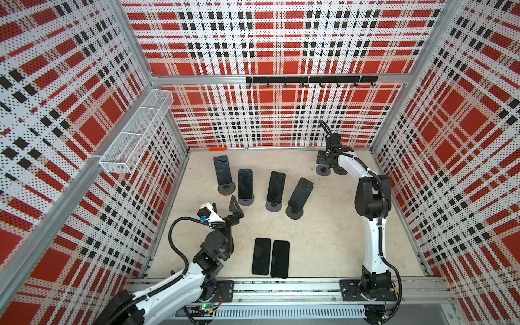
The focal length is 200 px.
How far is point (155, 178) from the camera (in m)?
0.964
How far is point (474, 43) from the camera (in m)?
0.648
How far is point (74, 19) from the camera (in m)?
0.578
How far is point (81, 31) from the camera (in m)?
0.597
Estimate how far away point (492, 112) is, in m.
0.598
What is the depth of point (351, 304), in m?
0.728
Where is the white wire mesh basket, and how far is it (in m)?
(121, 154), 0.695 m
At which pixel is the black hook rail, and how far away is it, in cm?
(267, 80), 89.0 cm
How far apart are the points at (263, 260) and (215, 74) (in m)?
0.846
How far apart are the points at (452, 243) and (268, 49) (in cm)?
103.9
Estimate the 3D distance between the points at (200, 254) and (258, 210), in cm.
38.0
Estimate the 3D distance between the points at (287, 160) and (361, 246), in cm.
58.1
